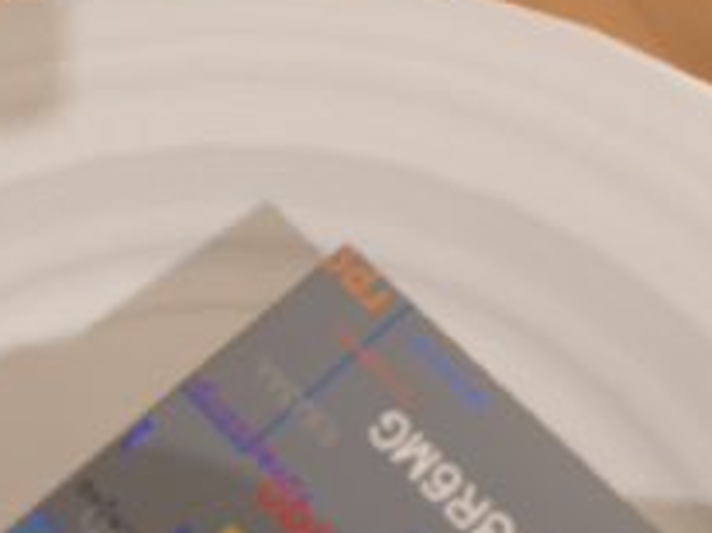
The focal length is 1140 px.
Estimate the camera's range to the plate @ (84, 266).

Approx. 15.6 centimetres.

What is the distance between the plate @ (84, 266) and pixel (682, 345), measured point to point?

Approx. 8.0 centimetres.

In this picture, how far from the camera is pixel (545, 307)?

Approx. 15.1 centimetres.

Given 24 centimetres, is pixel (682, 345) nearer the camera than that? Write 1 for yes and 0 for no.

1

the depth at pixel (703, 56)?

Approx. 18.0 centimetres.

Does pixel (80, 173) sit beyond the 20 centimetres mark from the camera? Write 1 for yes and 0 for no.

0

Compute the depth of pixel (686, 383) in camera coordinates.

Approx. 14.5 centimetres.

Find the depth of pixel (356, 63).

Approx. 15.8 centimetres.

